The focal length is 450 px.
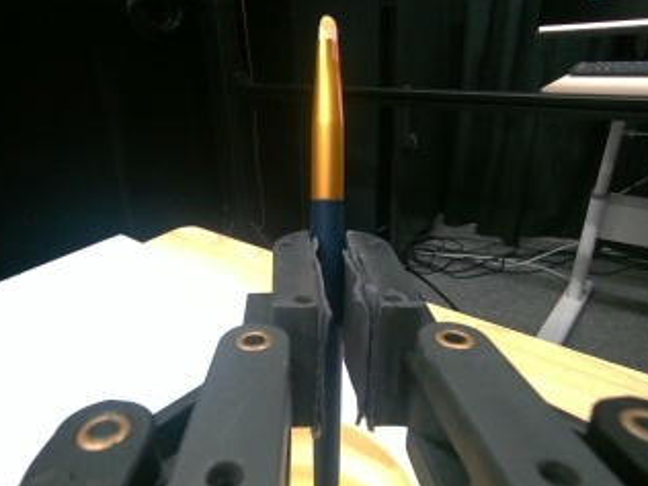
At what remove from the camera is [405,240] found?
5.744ft

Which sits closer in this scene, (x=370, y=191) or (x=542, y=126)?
(x=370, y=191)

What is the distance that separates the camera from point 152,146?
1.376 metres

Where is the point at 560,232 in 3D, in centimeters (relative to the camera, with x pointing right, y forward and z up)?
(98.8, 194.0, 4.3)

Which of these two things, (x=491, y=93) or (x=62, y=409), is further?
(x=491, y=93)

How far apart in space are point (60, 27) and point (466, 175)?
63.42 inches

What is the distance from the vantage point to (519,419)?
53 millimetres

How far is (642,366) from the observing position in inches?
51.17

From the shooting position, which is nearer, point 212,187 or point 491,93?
point 491,93

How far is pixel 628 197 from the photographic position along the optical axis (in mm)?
1386

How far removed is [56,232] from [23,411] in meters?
1.086

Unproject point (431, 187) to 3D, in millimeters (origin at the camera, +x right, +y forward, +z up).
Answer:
(447, 1908, 232)

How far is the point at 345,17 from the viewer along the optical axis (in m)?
1.322

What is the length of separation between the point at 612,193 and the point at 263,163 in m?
1.075

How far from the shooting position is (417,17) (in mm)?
1434

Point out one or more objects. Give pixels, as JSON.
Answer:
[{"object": "pen", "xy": [325, 119]}]

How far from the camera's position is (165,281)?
1.423 ft

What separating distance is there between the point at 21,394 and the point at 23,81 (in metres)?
1.040
